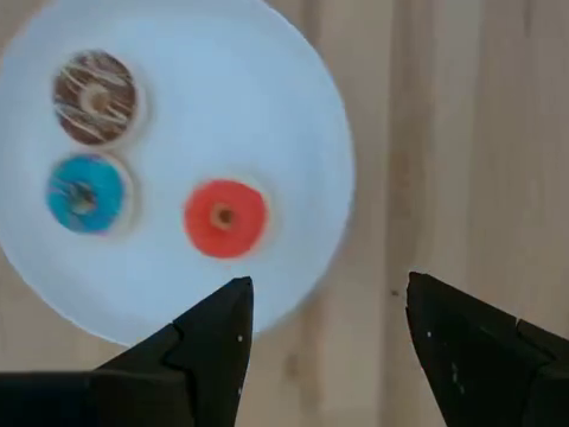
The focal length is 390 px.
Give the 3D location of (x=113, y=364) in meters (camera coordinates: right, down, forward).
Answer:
(-0.027, 0.024, 0.060)

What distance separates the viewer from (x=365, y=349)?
0.774ft

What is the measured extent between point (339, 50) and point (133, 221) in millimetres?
150

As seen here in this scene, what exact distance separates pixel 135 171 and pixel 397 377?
0.660 feet

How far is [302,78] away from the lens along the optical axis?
0.193 m

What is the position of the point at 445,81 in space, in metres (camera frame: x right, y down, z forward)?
(0.089, -0.073, 0.211)

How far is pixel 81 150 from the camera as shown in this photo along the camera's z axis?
8.46 inches

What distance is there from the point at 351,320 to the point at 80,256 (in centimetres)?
16.3

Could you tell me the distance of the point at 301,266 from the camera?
210mm

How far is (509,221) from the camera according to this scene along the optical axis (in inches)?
8.69

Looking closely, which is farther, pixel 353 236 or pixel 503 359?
pixel 353 236

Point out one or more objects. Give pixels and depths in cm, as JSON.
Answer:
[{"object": "white plate", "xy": [300, 131], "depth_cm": 20.1}]

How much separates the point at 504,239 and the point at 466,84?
0.092 metres

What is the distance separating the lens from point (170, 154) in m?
0.216

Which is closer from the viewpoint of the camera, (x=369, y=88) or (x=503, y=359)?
(x=503, y=359)

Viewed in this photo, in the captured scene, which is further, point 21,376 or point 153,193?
point 153,193

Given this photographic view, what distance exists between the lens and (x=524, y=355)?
0.195 feet

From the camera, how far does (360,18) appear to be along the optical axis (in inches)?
8.21
